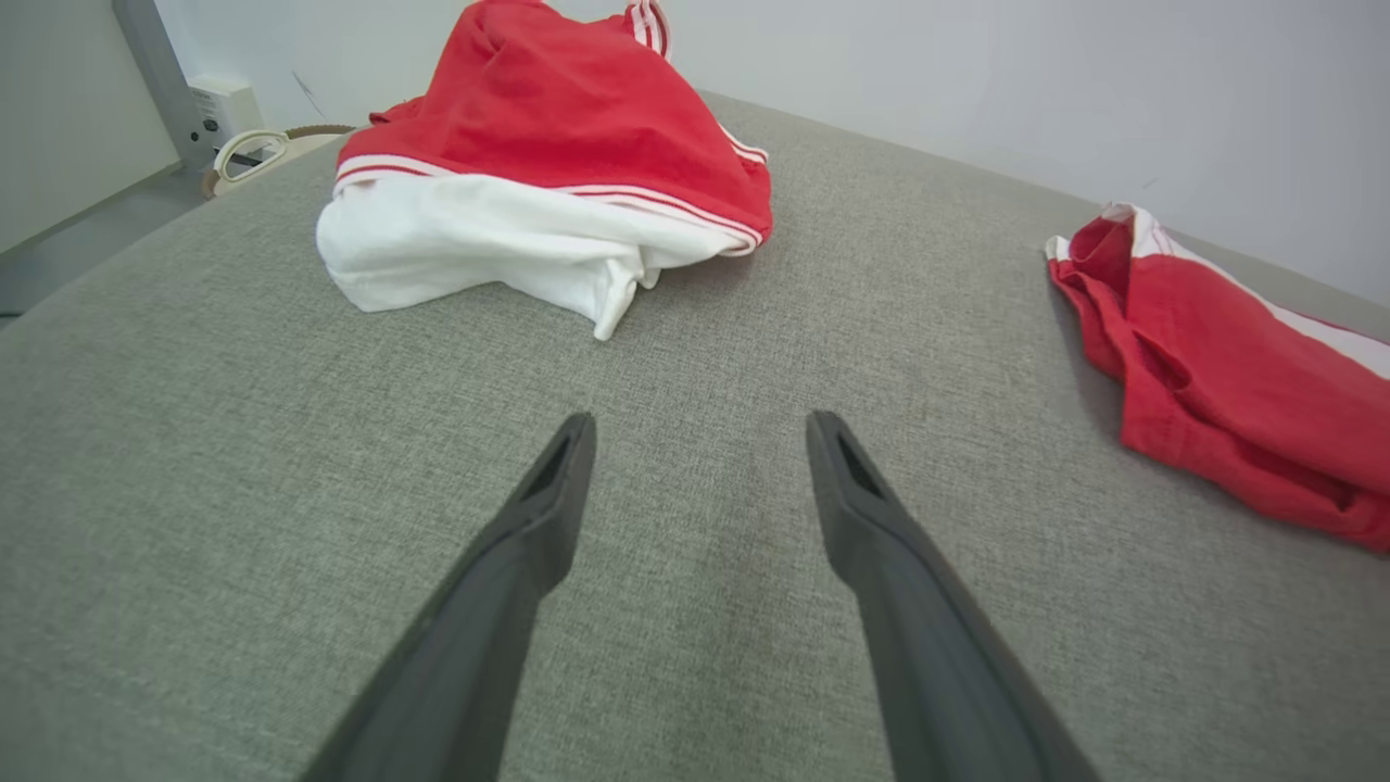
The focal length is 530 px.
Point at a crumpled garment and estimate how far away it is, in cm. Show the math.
Location: (542, 131)
Edge pixels: (336, 170), (768, 170)
Size in the image = 768 - 336 = 432 px
Real size ≈ 16.1 cm
Distance = focal length × real size / size in the image = 530 × 16.1 / 432 = 19.8 cm
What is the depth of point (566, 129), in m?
0.19
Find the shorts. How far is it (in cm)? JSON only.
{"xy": [1228, 392], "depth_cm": 17.3}
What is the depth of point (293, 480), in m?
0.14
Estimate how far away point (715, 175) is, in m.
0.20
